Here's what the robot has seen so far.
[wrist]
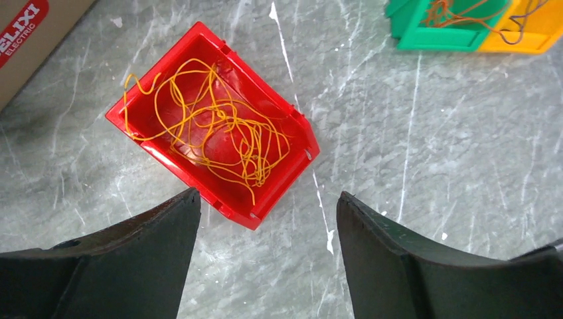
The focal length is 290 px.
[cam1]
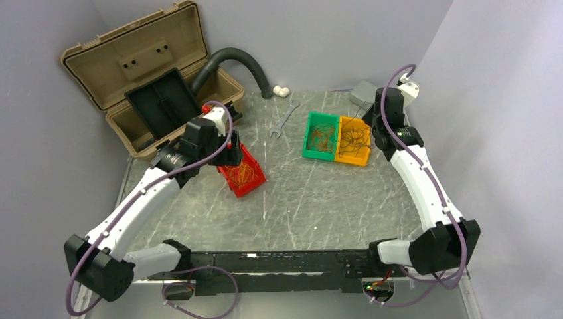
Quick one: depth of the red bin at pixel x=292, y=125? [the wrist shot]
Approximately 29.7 cm.
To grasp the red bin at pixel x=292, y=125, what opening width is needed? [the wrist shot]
Approximately 11.8 cm.
